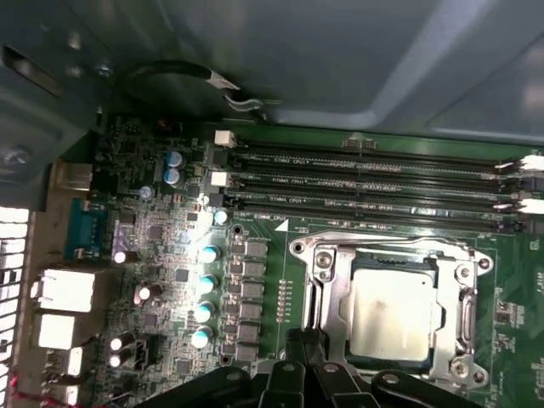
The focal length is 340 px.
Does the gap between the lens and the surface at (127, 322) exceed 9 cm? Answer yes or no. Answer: Yes
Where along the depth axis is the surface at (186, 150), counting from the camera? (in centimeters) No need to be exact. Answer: Roughly 18 cm
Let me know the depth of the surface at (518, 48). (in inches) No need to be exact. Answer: Roughly 4 in
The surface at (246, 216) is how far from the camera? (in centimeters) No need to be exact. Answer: Roughly 18 cm
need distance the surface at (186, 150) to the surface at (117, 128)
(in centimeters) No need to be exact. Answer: Roughly 4 cm
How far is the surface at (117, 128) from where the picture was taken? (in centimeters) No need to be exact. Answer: Roughly 18 cm
